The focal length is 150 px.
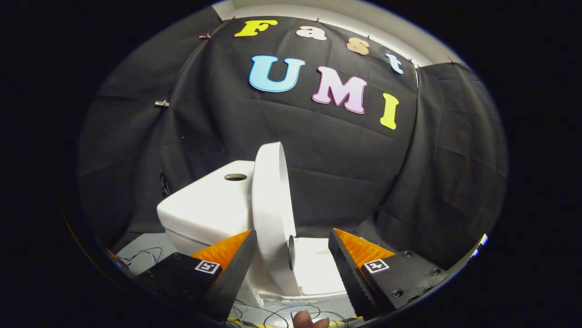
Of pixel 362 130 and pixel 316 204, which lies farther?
pixel 316 204

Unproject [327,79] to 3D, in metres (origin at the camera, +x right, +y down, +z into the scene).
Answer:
(0.192, -0.623, 0.719)

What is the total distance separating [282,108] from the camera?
28.50 inches

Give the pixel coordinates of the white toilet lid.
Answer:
(270, 196)

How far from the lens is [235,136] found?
28.79 inches

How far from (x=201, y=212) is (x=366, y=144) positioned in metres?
0.931

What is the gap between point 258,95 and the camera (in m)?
0.692

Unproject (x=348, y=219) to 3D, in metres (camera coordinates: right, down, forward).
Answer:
(0.410, 0.440, 1.046)

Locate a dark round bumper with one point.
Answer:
[291,253]

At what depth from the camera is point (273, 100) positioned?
708 mm

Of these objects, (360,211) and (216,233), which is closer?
(216,233)

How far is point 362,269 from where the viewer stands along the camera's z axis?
0.065 metres

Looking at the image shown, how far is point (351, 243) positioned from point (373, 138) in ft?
3.025

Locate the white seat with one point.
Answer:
(318, 269)

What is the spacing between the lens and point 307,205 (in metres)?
0.929

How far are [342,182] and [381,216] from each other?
0.568 meters

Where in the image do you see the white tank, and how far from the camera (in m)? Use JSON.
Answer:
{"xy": [204, 209], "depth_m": 0.135}

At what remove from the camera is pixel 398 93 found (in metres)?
0.807

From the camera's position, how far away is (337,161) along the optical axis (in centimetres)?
84.6

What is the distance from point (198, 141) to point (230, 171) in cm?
65.5

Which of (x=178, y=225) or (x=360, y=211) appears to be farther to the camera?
(x=360, y=211)
